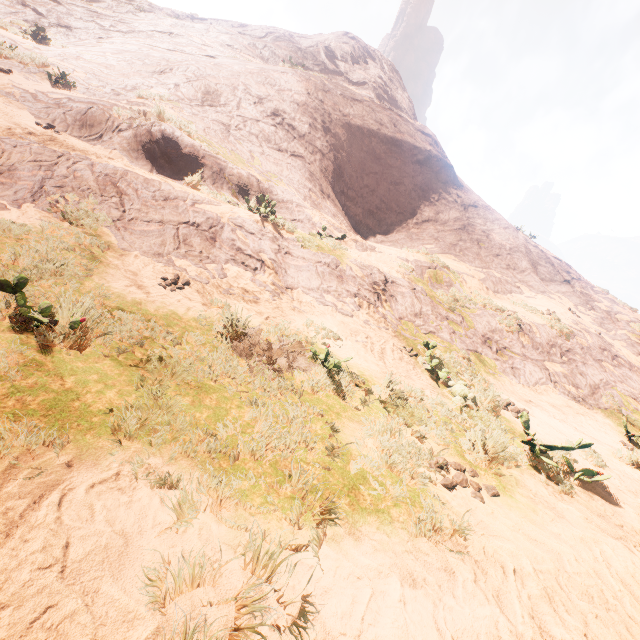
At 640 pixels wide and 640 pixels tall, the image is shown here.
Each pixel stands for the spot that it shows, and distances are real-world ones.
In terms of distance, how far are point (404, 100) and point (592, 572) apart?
3775 centimetres

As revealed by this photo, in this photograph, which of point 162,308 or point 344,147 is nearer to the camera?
point 162,308

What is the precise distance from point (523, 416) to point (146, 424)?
16.2 ft

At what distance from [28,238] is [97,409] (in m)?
3.81

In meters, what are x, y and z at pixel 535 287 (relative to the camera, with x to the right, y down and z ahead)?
(9.81, -1.48, 14.57)

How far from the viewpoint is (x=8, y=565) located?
1.40 metres

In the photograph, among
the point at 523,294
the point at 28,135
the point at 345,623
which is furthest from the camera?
the point at 523,294

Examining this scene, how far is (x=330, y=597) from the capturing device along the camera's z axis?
1782 millimetres

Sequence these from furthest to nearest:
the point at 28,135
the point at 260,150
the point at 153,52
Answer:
the point at 153,52 > the point at 260,150 > the point at 28,135

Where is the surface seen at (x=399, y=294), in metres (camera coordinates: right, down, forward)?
(2.08, -0.67, 8.36)

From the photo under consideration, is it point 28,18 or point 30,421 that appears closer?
point 30,421

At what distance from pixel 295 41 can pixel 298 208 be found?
2603 cm

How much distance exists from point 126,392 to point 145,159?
26.0 ft

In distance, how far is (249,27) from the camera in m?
28.5

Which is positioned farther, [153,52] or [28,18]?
[28,18]

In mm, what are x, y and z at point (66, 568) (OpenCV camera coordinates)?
(-1165, 1142, 1471)

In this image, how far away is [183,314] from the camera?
15.2 ft

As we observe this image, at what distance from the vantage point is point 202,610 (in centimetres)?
150

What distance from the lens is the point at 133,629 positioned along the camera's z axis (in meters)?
1.36

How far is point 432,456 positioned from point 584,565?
148 cm

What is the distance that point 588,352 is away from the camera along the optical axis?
1095 centimetres

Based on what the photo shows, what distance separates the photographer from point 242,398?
11.0ft

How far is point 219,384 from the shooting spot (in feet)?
11.1
